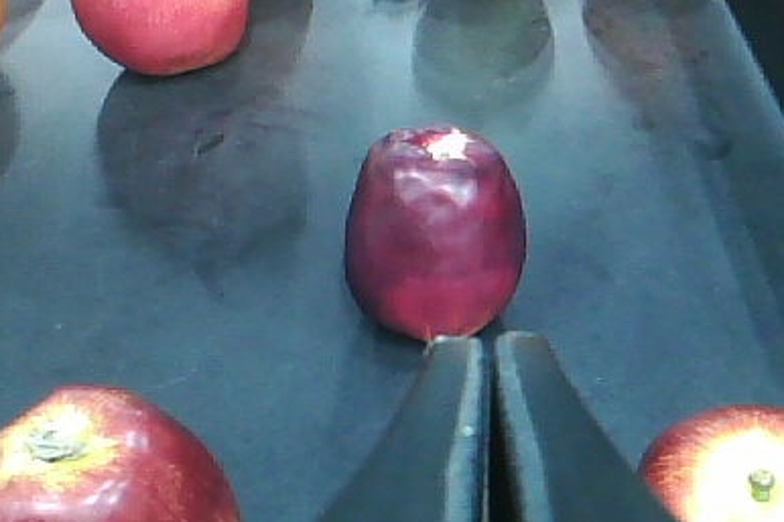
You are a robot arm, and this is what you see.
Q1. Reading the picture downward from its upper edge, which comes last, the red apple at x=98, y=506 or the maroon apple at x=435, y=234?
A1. the red apple

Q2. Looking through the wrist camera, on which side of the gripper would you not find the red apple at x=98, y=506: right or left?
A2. right

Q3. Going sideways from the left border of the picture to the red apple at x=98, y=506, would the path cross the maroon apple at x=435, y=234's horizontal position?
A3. no

